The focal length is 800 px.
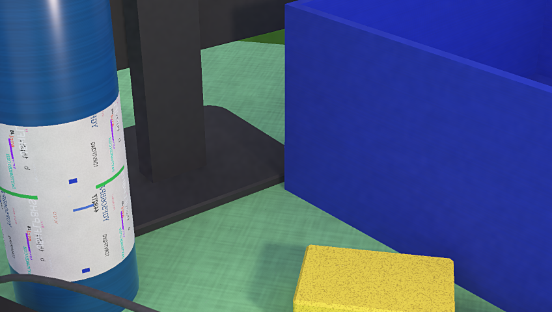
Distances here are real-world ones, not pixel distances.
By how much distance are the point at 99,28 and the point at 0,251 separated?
0.243 meters

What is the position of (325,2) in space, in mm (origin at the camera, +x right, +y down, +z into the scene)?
(40, -125, 651)

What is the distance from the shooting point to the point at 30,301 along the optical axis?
54.7cm

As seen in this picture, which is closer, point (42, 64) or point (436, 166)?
point (42, 64)

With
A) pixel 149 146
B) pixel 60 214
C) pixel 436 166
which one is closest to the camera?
pixel 60 214

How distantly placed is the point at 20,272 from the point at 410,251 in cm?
28.6

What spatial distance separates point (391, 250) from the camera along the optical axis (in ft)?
2.072

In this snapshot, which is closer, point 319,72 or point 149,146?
point 319,72

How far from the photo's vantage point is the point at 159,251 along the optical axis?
0.631 metres

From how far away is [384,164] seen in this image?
609 mm

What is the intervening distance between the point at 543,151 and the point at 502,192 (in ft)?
0.152

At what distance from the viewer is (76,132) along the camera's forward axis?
19.18 inches

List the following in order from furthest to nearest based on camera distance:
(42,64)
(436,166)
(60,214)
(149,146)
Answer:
(149,146) > (436,166) > (60,214) > (42,64)

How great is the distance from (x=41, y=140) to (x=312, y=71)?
0.773ft

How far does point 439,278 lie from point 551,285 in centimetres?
7.2

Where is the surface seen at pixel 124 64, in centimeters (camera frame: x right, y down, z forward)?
(-12.7, -7.7, 67.2)

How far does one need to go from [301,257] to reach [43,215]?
0.207 meters

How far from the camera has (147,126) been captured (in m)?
0.679

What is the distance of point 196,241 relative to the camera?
643 millimetres

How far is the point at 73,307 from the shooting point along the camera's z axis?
543 mm

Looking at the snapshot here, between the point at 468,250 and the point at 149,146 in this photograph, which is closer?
the point at 468,250

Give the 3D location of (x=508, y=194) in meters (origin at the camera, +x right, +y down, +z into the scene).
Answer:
(0.153, 0.026, 0.530)

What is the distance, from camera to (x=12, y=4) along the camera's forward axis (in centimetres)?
44.1
